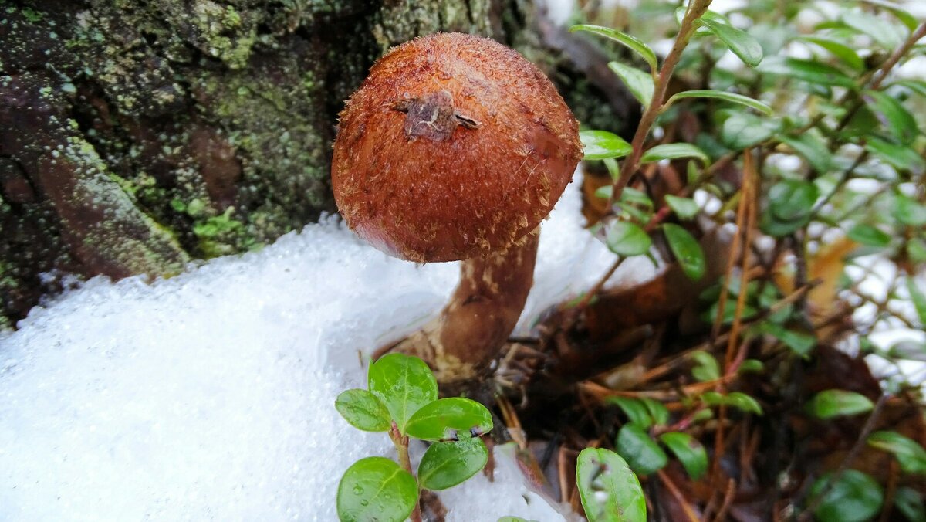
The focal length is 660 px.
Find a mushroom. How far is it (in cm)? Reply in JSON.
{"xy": [457, 181], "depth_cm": 11.4}
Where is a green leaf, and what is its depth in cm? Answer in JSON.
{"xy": [722, 97], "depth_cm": 13.7}
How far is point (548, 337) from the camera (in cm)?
18.9
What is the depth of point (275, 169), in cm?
17.4
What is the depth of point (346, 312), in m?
0.173
